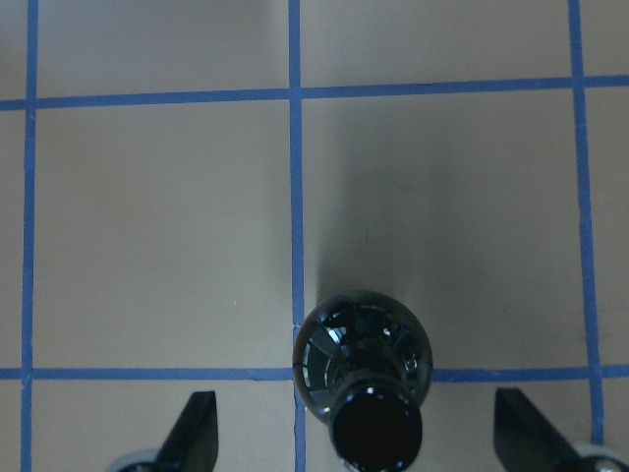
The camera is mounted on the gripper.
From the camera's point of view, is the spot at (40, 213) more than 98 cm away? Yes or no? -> No
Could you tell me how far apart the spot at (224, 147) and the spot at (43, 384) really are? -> 25.8 cm
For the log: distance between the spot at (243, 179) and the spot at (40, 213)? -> 18.2 cm
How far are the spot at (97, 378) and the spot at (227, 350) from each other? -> 11.5 cm
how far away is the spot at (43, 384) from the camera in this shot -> 39.1 cm
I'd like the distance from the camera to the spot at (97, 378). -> 39.0 cm
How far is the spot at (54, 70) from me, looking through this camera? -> 40.6 cm
